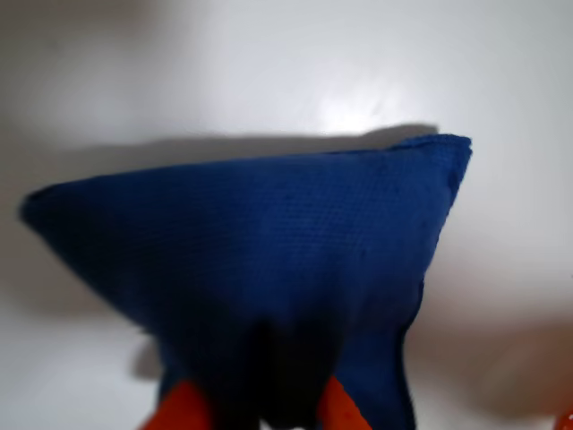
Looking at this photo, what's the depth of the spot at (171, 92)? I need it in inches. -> I'd say 3.3 inches.
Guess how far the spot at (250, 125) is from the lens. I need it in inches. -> Maybe 3.6 inches.
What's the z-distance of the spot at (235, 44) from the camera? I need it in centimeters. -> 8.1 centimeters or so.
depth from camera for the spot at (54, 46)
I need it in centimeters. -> Somewhere near 7.5 centimeters.
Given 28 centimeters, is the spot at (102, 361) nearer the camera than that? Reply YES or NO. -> YES
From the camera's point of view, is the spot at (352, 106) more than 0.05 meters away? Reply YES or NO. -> YES
